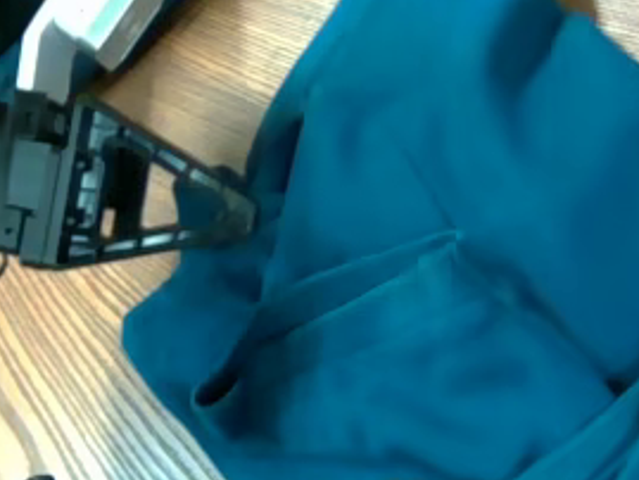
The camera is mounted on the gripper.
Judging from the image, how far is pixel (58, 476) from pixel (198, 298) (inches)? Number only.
5.7

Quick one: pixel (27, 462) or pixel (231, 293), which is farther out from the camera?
pixel (27, 462)

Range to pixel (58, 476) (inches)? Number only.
16.5

